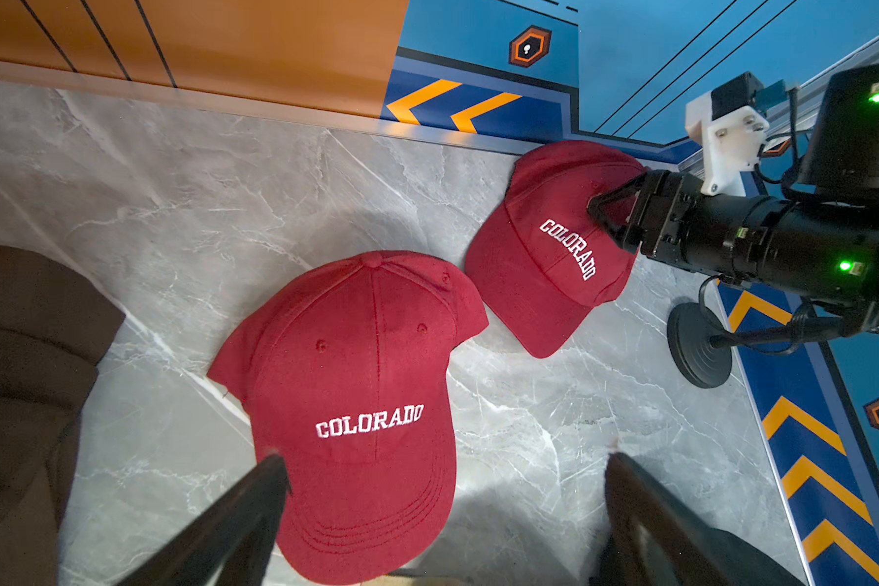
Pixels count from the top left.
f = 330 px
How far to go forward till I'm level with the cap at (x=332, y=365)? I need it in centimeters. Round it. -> Around 11 cm
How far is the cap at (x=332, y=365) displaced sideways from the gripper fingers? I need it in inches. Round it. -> Left: 3 in
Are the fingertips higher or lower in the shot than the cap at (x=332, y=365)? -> Lower
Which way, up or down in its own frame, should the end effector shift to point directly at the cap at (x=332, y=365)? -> Down
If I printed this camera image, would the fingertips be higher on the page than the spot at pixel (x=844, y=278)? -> No
